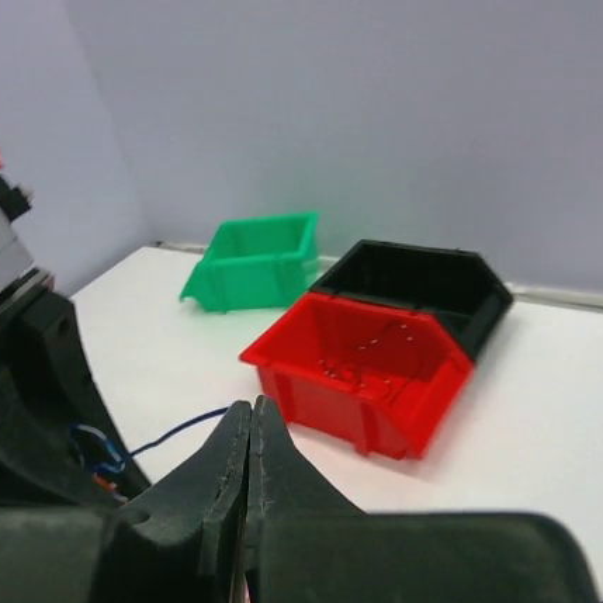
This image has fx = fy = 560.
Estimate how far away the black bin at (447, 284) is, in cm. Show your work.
Real size ≈ 17.9 cm
Opposite edges: (348, 252), (500, 317)
Size in pixels = √((500 - 348)² + (317 - 252)²) = 165 px
Distance = focal length × real size / size in pixels = 560 × 17.9 / 165 = 60.8 cm
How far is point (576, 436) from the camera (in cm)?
45.9
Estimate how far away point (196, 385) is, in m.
0.623
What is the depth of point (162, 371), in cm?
66.0
